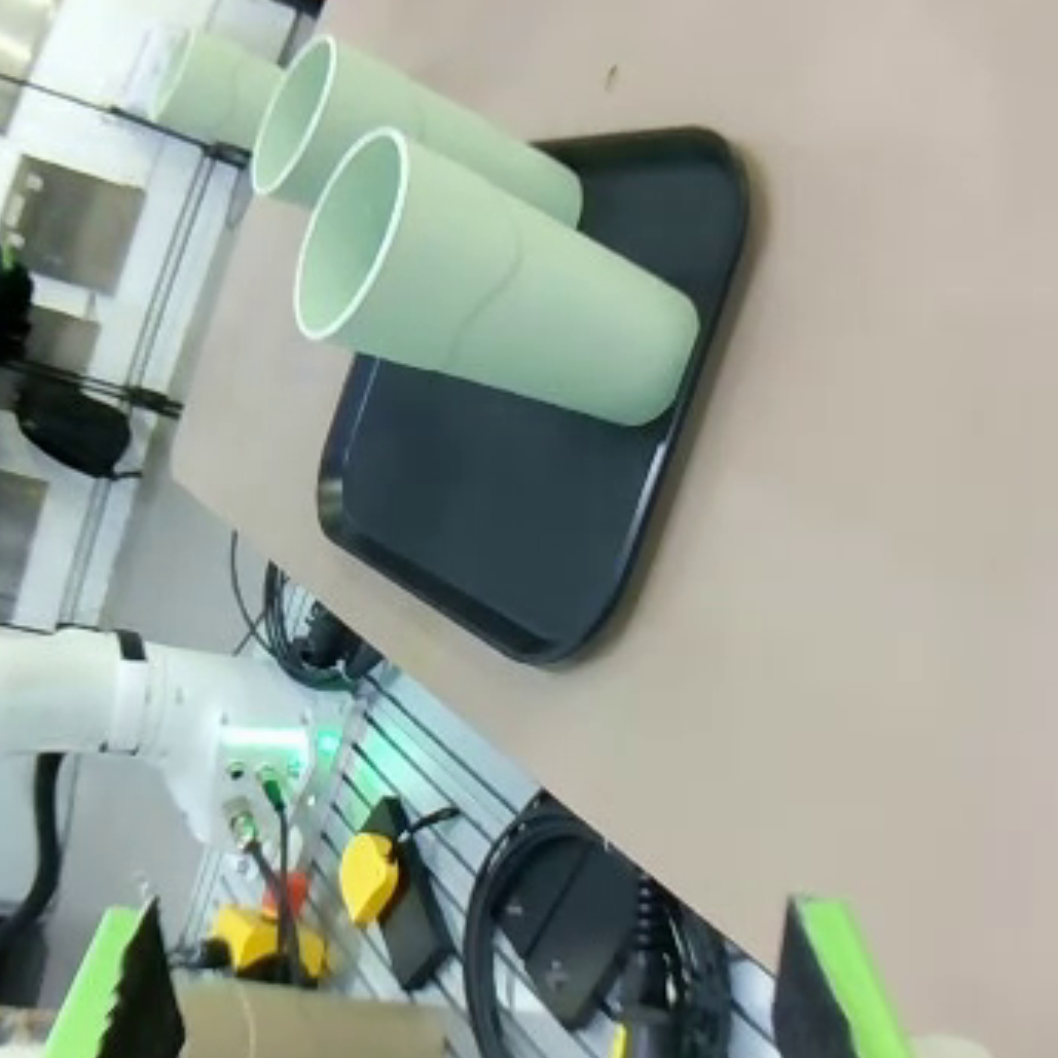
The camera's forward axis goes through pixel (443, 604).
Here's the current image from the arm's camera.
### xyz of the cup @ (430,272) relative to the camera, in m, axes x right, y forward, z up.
(-0.006, 0.390, 0.123)

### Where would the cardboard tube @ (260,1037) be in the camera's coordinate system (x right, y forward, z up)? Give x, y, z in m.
(-0.121, 0.690, -0.276)

